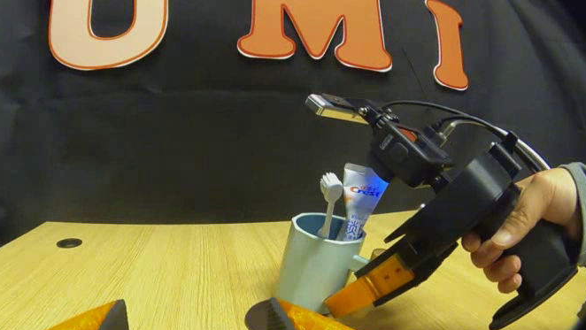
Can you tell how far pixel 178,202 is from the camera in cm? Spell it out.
fifty-four centimetres
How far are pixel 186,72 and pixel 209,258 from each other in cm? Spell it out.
thirty-nine centimetres
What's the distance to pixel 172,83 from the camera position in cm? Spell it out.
forty-eight centimetres
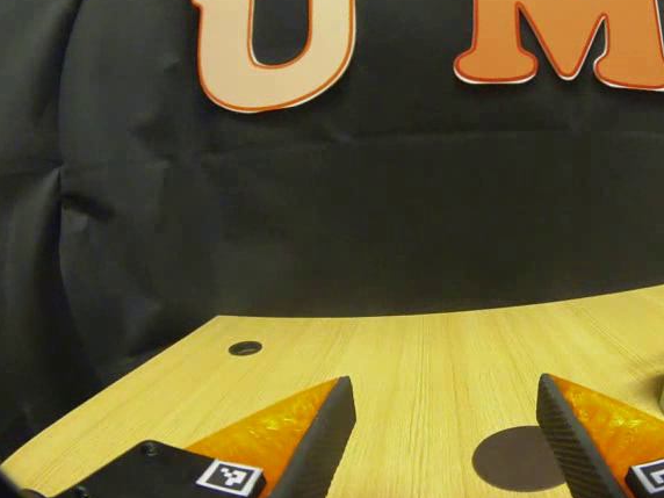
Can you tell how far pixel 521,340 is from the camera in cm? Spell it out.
forty-three centimetres
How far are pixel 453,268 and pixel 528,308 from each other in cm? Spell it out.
fifteen centimetres
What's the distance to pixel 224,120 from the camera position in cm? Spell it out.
fifty-two centimetres
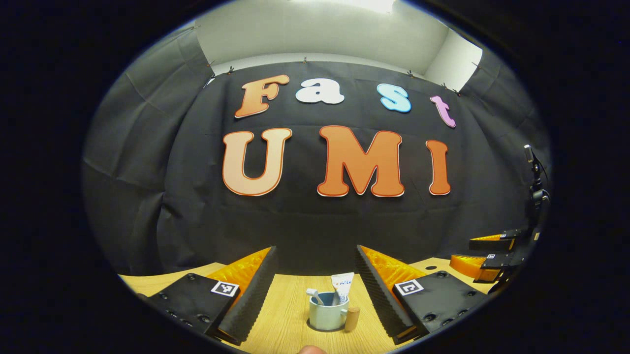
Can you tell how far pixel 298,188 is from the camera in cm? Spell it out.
fifty-six centimetres
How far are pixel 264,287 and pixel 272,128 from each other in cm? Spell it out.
sixty-three centimetres
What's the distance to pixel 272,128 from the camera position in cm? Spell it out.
sixty centimetres
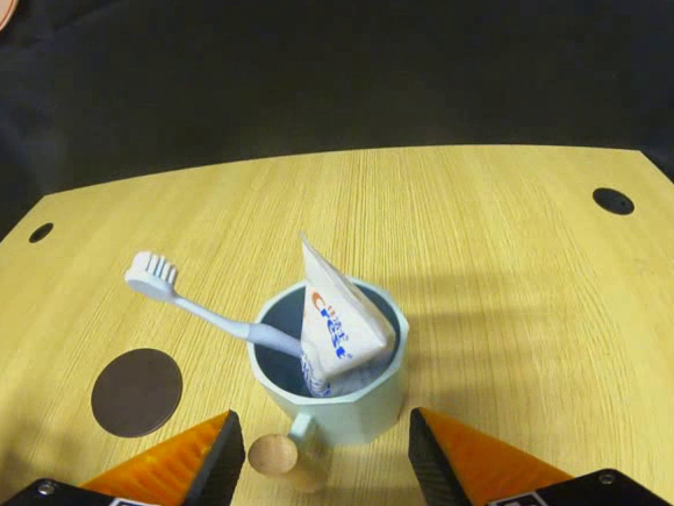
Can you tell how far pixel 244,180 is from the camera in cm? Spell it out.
forty-one centimetres
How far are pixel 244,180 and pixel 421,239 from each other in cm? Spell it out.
twenty-two centimetres
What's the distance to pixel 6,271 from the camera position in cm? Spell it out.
thirty-six centimetres
